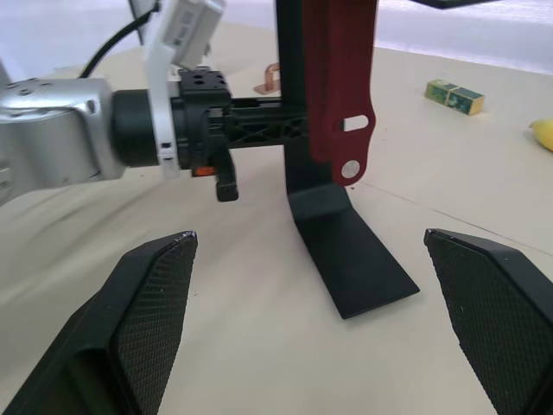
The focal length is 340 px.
- How far is the straps at pixel (x=341, y=86) from the point at (x=371, y=316)? I need it in cm. Number only.
= 14.7
- What's the spatial distance between the point at (x=107, y=94) and the point at (x=524, y=140)? I need it in cm. Number only.
= 40.4
- please estimate depth for the straps at pixel (x=341, y=86)
I need it in cm. Number only.
= 13.7
